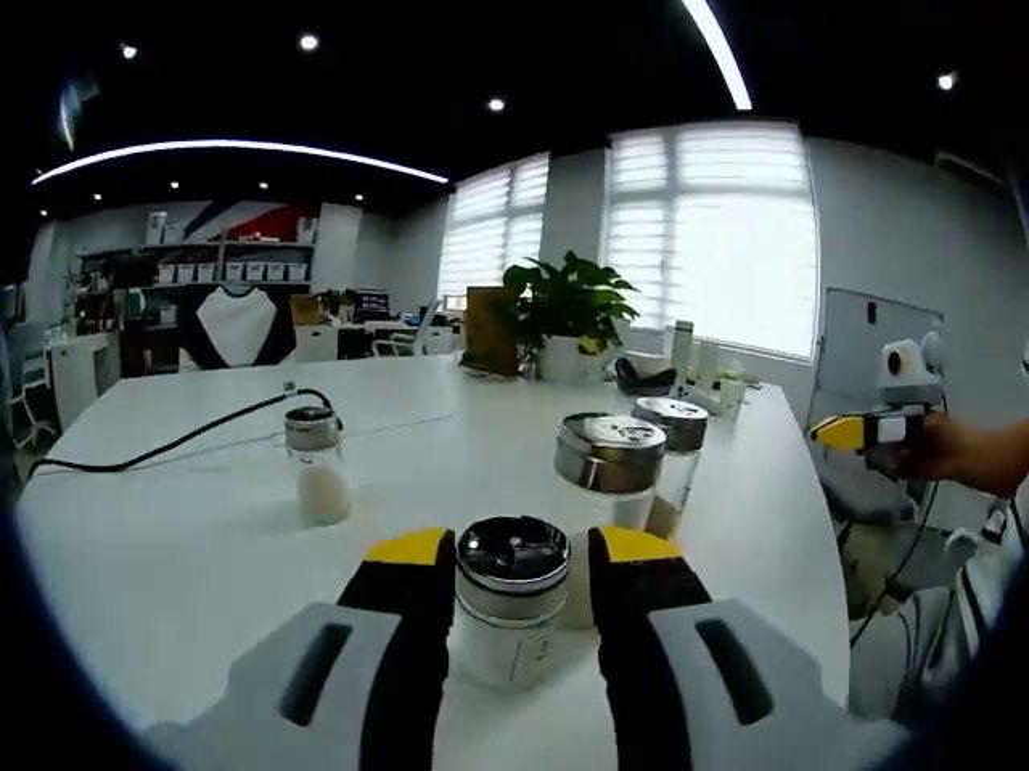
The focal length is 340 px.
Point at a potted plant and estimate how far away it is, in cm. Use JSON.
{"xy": [563, 312], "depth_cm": 87.7}
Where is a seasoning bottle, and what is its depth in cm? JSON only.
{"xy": [512, 558], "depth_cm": 10.8}
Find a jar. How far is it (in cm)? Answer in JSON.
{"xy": [312, 426], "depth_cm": 20.5}
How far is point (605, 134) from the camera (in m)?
2.316
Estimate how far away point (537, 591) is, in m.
0.099
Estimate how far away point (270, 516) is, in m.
0.207
